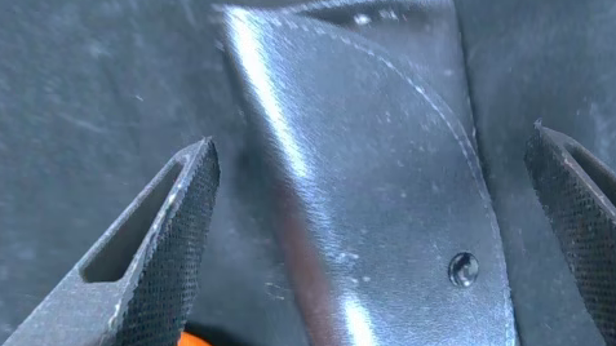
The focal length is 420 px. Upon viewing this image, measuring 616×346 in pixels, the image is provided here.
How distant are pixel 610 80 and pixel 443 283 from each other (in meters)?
0.086

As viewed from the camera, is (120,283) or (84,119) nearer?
(120,283)

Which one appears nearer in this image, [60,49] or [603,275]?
[603,275]

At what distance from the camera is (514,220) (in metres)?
0.139

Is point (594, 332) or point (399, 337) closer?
point (399, 337)

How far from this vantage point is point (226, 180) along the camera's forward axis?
13.8 centimetres

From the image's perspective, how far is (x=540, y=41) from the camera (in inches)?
4.91

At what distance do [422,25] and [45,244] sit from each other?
14.0 centimetres

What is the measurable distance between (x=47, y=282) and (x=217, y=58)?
0.313 ft

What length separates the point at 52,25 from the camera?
127 millimetres

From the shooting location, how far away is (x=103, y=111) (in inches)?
5.25

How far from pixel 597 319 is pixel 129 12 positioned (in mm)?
144

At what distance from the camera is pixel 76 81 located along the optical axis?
0.131m

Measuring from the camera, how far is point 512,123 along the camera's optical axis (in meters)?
0.131

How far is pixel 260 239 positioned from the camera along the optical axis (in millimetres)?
142

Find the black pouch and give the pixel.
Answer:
(372, 252)

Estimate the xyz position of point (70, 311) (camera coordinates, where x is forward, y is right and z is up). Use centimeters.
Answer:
(7.3, -4.0, -2.3)

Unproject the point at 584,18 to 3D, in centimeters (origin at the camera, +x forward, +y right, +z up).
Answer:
(12.3, 8.7, 4.9)
